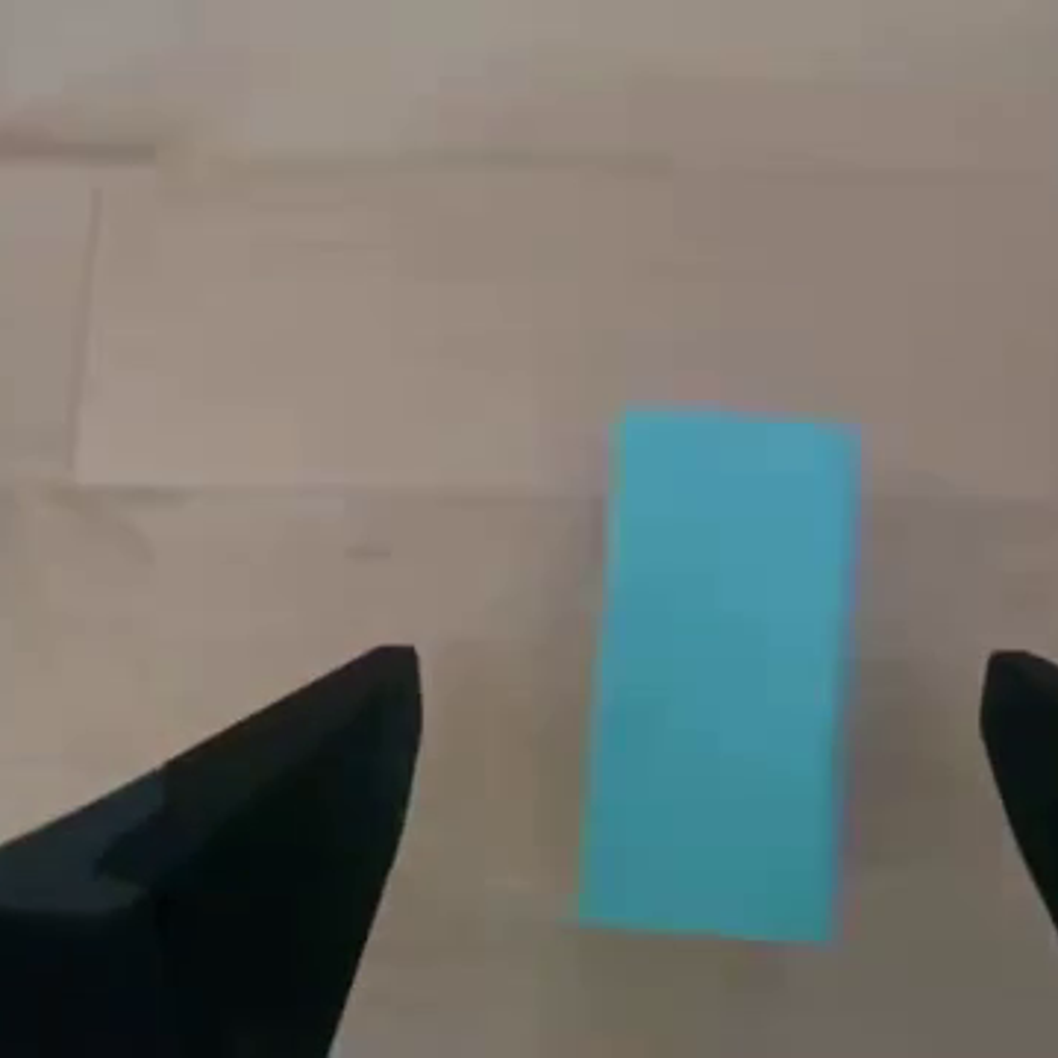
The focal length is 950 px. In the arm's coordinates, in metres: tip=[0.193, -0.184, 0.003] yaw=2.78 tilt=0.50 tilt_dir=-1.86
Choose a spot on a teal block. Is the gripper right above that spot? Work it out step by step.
Teal block: at (715, 747)
Spot straight below the gripper: (713, 678)
Gap right in the image ≈ 0.000 m
Gap up in the image ≈ -0.006 m
Image right, in the arm's axes = (cos(yaw), sin(yaw)) = (cos(2.78), sin(2.78)) = (-0.935, 0.354)
Image up, in the arm's axes = (-sin(yaw), cos(yaw)) = (-0.354, -0.935)
Move = gap right × image right + gap up × image up = 0.000 × (-0.935, 0.354) + (-0.006) × (-0.354, -0.935) = (0.002, 0.006) m
New position = tip + move = (0.193, -0.184) + (0.002, 0.006) = (0.195, -0.178) m
Distance to move = √(0.002² + 0.006²) = 0.006 m
Lined up (within 0.02 m)? 0.006 < 0.02, so yes
